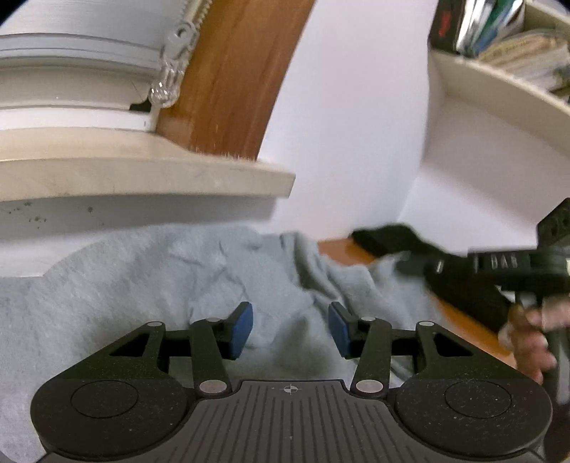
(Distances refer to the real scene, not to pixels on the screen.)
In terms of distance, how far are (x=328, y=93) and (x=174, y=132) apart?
0.704 feet

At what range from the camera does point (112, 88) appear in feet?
0.649

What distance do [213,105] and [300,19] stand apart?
0.129 m

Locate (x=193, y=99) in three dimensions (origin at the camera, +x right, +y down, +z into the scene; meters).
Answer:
(-0.090, -0.128, 0.202)

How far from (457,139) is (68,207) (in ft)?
2.673

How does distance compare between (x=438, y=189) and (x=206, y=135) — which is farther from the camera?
(x=438, y=189)

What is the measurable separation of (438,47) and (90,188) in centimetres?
64.8

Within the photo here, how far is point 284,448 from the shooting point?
39 mm

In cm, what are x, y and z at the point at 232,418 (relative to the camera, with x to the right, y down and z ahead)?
(-1.3, 3.9, 4.7)

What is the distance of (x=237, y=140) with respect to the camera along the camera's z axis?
23.1 cm

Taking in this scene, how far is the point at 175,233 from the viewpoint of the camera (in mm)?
180

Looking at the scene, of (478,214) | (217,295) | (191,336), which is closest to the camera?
(191,336)

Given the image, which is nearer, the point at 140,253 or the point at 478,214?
the point at 140,253

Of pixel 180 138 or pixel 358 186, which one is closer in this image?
pixel 180 138

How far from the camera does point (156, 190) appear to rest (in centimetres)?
17.3

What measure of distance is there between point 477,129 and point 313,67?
0.557 m

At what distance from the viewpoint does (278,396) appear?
5.5 cm

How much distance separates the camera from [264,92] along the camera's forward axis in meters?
0.222

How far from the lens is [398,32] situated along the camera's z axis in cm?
34.7

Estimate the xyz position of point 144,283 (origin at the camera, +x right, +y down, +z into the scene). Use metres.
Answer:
(-0.092, 0.027, 0.145)

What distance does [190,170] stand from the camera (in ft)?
0.615

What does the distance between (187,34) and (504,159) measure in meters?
0.744

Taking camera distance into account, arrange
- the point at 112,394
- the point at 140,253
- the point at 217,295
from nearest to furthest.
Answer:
the point at 112,394, the point at 140,253, the point at 217,295
